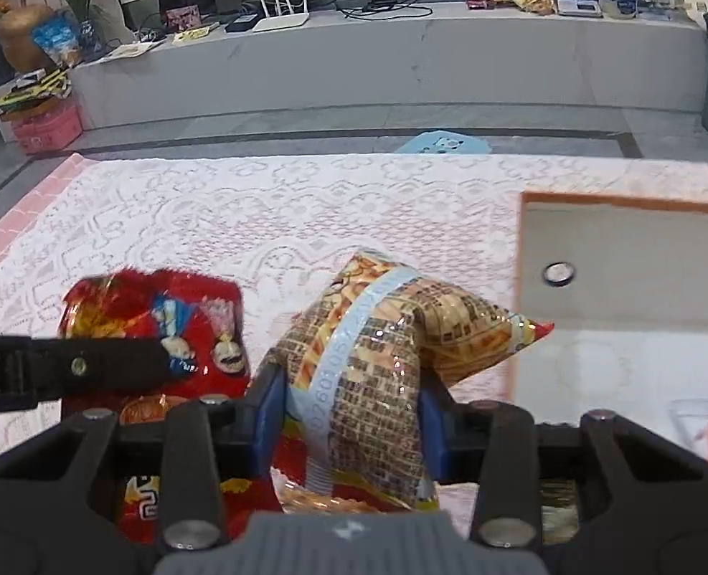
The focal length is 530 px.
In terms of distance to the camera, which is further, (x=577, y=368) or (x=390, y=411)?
(x=577, y=368)

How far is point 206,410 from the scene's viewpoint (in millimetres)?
102

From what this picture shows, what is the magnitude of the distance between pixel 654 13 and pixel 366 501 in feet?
5.987

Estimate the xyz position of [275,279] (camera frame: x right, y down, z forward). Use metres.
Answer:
(-0.072, -0.007, 0.494)

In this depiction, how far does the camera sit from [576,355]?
0.373 m

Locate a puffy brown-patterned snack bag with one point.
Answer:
(381, 356)

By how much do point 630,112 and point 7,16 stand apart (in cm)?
258.0

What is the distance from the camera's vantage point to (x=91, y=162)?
0.802m

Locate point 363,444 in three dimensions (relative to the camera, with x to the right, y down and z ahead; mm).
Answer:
(2, 39, 132)

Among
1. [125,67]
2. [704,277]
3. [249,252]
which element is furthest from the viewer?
[125,67]

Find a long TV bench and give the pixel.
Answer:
(395, 62)

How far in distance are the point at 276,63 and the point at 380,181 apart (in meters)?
1.357

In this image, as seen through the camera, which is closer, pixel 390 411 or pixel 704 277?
pixel 390 411

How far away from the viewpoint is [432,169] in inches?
23.71

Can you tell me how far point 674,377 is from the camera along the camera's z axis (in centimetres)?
33.7

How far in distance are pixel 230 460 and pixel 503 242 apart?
0.420 metres

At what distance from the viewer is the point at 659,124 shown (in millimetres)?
1462

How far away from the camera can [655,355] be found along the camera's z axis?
0.355 metres

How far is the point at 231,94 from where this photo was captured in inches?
73.48
